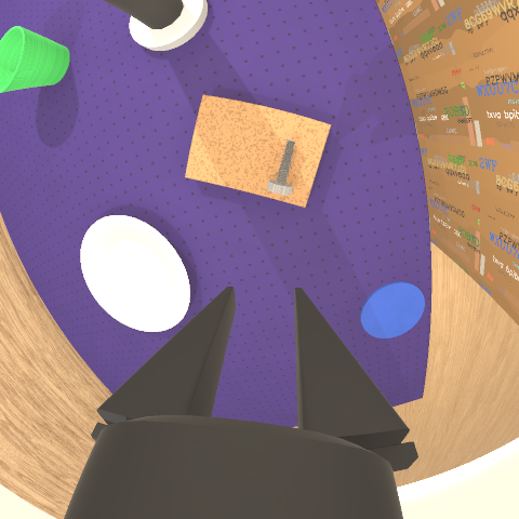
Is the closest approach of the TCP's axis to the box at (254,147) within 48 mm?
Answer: no
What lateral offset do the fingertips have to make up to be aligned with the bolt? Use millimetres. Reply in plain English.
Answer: To be in line with the bolt, the fingertips should slide 7 mm right.
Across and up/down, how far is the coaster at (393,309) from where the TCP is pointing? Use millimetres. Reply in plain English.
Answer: For the TCP to aim directly at the coaster, the required in-plane correction is 158 mm right and 136 mm down.
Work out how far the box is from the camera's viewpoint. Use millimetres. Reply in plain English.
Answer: The depth at the box is 239 mm.
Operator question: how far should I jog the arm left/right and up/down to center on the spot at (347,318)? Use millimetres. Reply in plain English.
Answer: The planar move that aligns the end effector with the spot at (347,318) is 96 mm right and 152 mm down.
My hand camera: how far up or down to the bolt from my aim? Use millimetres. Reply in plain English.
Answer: In the gripper's frame, the bolt sits relative to its pointing line, up or down, at 42 mm up.
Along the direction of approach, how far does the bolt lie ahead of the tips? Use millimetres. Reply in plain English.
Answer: Only counting the approach direction, the bolt is forward of the fingertip plane by 136 mm.
